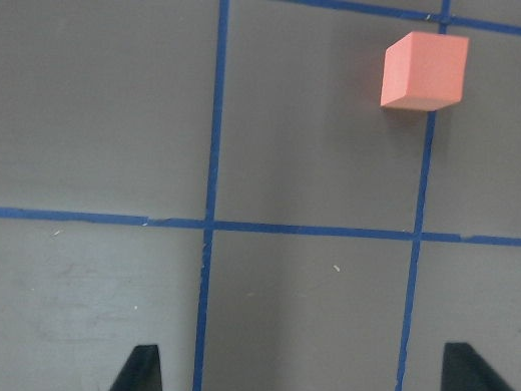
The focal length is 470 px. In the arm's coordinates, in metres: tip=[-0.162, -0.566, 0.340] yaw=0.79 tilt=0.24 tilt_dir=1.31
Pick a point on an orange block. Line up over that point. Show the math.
Orange block: at (424, 67)
Where the gripper would land: (217, 247)
Error right in the image ≈ 0.201 m
Error up in the image ≈ 0.177 m
Image right, in the arm's axes = (cos(yaw), sin(yaw)) = (cos(0.79), sin(0.79)) = (0.704, 0.710)
Image up, in the arm's axes = (-sin(yaw), cos(yaw)) = (-0.710, 0.704)
Move = error right × image right + error up × image up = 0.201 × (0.704, 0.710) + 0.177 × (-0.710, 0.704) = (0.016, 0.267) m
New position = tip + move = (-0.162, -0.566) + (0.016, 0.267) = (-0.146, -0.299) m
Length of the move = √(0.016² + 0.267²) = 0.267 m
Already lined up (within 0.02 m)? 0.267 ≥ 0.02, so no
